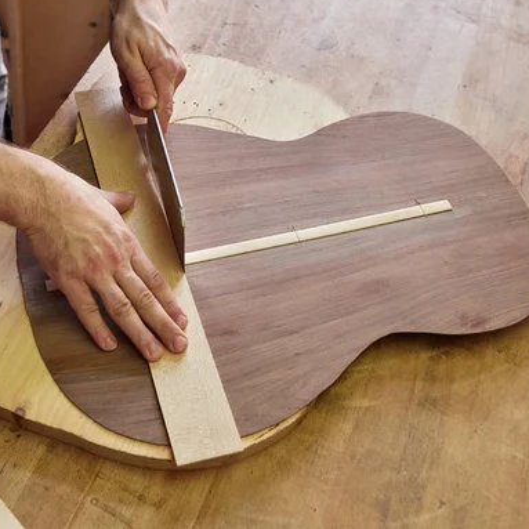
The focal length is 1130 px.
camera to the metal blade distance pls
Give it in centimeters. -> Roughly 97.0 centimeters.
